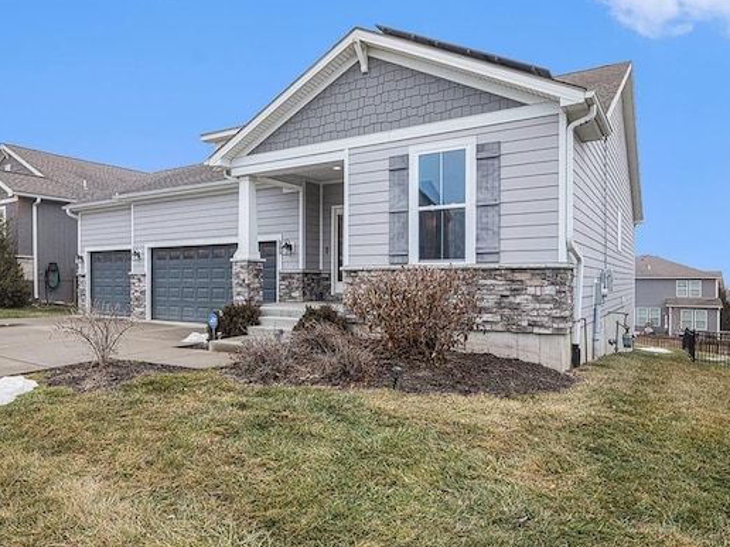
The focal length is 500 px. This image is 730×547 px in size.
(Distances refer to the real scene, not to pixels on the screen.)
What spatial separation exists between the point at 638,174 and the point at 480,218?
1119 cm

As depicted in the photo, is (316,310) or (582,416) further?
(316,310)

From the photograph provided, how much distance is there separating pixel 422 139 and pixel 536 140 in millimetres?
1892

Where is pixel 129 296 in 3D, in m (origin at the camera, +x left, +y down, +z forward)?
(7.68, 0.73, 16.00)

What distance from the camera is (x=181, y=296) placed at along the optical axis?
14.5m

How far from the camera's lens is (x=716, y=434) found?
15.5ft

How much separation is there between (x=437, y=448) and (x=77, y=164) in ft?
91.2

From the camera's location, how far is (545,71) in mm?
7699

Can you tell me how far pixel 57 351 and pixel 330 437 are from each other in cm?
695

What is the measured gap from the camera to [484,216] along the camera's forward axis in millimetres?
8146

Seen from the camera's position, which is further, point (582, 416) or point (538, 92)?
point (538, 92)

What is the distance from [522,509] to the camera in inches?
122

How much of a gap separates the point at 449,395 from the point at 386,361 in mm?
1395

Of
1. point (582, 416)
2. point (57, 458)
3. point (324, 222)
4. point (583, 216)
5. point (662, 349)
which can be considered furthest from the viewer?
point (662, 349)

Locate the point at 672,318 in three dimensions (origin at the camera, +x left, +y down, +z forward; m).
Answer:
(-21.32, 3.13, 36.30)

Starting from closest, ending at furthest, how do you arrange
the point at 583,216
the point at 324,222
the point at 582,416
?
1. the point at 582,416
2. the point at 583,216
3. the point at 324,222

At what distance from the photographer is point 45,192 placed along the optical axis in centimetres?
2051

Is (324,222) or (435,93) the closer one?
(435,93)

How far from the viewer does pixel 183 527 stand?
9.09ft

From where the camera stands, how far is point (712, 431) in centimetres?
480

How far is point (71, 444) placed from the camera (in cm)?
400

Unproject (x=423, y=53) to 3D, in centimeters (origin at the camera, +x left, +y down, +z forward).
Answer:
(-97, -369, 846)

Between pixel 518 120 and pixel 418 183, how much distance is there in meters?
1.85
